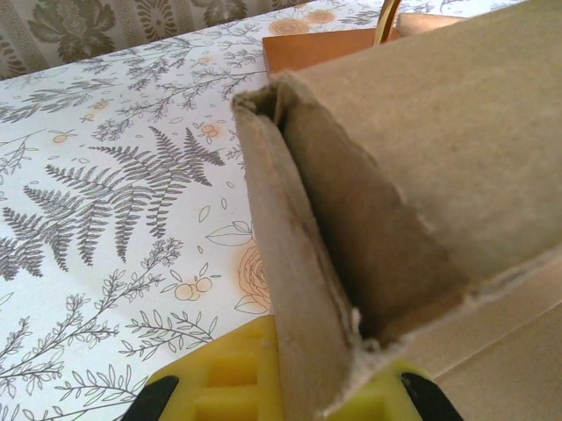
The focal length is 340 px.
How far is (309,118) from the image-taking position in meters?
0.063

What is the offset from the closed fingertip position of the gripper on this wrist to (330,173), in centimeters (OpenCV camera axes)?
(0.6, -4.1, -3.5)

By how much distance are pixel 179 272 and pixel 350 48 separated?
0.224m

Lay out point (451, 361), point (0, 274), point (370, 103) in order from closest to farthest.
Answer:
1. point (370, 103)
2. point (451, 361)
3. point (0, 274)

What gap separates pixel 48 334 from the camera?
163 mm

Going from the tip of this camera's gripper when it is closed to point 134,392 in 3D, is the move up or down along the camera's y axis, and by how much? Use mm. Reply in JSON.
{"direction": "down", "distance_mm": 45}

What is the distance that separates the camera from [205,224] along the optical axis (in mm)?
201

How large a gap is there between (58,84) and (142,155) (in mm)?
125

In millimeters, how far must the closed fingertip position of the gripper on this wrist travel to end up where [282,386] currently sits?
34

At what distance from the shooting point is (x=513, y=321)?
0.167 meters

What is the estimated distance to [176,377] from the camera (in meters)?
0.063

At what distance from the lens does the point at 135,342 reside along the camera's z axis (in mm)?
161

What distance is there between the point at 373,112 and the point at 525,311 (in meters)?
0.165

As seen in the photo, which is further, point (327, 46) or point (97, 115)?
point (327, 46)

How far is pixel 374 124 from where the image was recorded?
2.36 inches

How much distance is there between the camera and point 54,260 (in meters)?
0.187

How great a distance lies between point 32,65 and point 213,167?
0.223 m

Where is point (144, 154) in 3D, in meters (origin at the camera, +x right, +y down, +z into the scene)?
(-0.096, -0.039, 0.236)

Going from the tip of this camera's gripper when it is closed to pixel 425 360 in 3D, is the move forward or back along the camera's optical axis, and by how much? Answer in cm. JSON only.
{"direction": "forward", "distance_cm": 6.0}

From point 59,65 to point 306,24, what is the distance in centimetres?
24.2

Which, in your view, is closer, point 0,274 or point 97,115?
point 0,274

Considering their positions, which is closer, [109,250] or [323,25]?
[109,250]

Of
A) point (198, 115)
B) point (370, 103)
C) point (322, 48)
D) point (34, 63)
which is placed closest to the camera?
point (370, 103)

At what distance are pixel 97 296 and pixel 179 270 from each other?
0.139 ft

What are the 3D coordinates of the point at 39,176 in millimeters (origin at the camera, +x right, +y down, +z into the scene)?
(-161, -23, 223)

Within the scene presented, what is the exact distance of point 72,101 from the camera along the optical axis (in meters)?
0.272

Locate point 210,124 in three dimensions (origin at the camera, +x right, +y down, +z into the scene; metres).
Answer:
(-0.055, -0.064, 0.254)
